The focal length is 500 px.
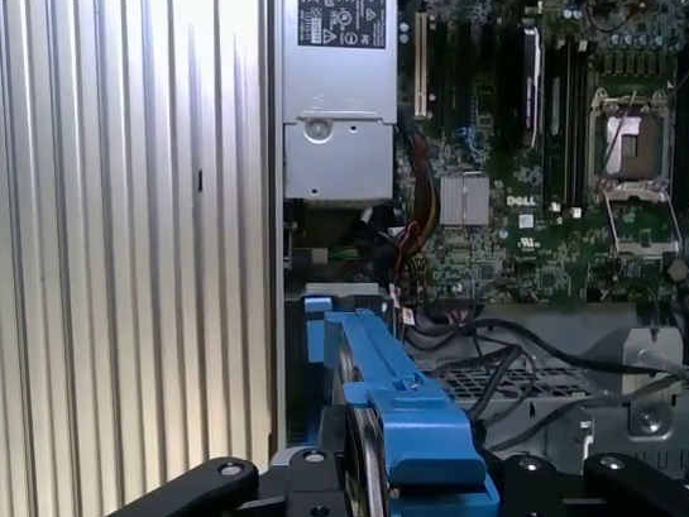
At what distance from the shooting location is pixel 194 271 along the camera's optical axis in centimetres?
46.8

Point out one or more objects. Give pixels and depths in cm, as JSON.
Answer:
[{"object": "disk", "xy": [401, 406], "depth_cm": 12.1}]

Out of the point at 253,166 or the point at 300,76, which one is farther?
the point at 253,166

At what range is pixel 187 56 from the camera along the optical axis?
0.46 m

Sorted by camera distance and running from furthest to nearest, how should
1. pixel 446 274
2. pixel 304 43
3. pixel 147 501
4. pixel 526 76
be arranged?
1. pixel 446 274
2. pixel 526 76
3. pixel 304 43
4. pixel 147 501

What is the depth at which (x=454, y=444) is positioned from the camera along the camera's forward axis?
0.10 meters

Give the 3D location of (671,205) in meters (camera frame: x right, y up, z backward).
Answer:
(0.303, 0.049, -0.462)

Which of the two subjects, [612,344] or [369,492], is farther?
[612,344]

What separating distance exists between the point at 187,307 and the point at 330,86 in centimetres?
26.8

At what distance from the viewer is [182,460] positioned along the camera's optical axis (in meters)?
0.48

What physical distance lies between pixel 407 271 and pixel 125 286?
10.30 inches

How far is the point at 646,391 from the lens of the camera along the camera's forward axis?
0.36 metres

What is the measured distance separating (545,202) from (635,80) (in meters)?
0.14

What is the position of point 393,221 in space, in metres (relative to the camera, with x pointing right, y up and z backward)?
(0.040, 0.030, -0.408)

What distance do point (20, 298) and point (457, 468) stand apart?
0.49 meters

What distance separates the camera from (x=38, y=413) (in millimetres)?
470

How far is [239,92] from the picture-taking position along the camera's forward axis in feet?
1.53

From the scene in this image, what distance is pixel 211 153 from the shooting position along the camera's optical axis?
464mm
